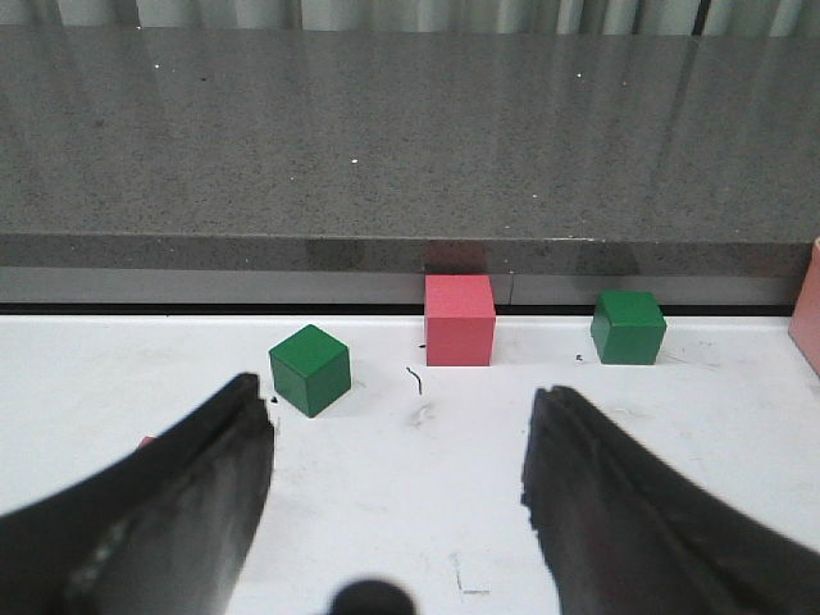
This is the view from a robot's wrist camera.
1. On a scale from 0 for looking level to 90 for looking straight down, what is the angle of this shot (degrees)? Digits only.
40
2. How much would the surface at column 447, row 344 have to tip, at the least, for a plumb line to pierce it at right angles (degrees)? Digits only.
88
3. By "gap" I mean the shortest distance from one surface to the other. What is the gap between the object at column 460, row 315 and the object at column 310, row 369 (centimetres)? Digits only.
7.0
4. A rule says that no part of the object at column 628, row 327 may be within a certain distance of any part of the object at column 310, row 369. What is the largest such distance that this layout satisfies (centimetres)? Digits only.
22.4
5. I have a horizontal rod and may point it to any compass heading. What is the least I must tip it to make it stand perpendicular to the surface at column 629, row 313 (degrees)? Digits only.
89
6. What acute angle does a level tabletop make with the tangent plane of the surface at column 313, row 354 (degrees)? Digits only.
1
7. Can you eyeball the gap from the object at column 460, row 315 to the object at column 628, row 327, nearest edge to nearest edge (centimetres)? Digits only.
9.7
